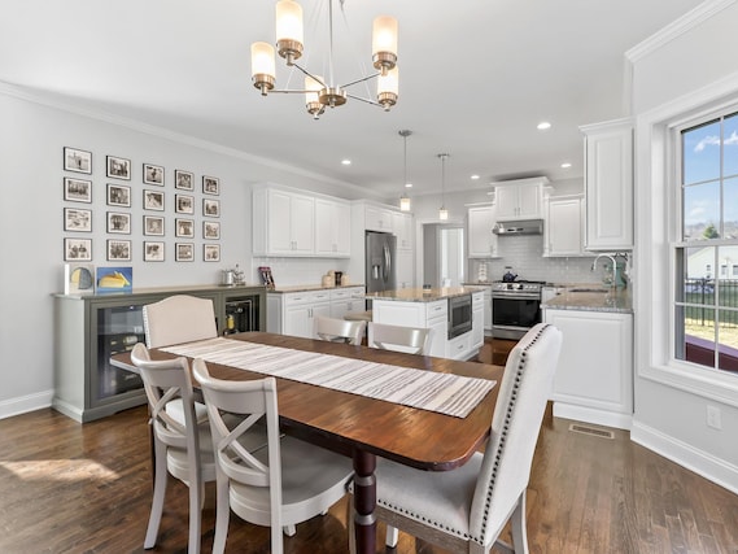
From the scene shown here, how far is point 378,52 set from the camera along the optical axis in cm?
165

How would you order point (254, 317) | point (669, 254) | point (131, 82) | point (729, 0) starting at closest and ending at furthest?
1. point (729, 0)
2. point (669, 254)
3. point (131, 82)
4. point (254, 317)

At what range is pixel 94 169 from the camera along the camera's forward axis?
3.66m

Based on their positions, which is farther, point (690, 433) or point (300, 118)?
point (300, 118)

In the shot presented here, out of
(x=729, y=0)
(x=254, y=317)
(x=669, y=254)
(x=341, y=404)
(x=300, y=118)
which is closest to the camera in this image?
(x=341, y=404)

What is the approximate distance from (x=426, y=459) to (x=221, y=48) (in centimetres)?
276

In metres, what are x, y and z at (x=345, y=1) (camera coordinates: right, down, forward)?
(-0.12, -1.47, 2.11)

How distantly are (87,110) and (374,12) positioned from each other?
2.89 meters

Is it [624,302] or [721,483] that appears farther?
[624,302]

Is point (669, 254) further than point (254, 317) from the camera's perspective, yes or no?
No

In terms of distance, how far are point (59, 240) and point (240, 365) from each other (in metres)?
2.67

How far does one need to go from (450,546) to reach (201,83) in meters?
3.37

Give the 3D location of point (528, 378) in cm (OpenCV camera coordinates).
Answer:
(44, 28, 106)

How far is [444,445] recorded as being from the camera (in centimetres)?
104

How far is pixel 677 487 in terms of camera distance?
6.70 feet

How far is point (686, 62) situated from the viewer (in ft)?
7.42

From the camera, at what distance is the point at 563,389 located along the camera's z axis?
10.1 feet

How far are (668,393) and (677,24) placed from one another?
7.29 feet

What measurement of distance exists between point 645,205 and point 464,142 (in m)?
2.32

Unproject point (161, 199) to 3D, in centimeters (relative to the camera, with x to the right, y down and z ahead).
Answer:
(-215, -81, 415)

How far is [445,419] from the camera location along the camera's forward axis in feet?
3.98

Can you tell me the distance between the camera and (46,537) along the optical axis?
178cm

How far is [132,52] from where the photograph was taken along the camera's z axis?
2641 mm
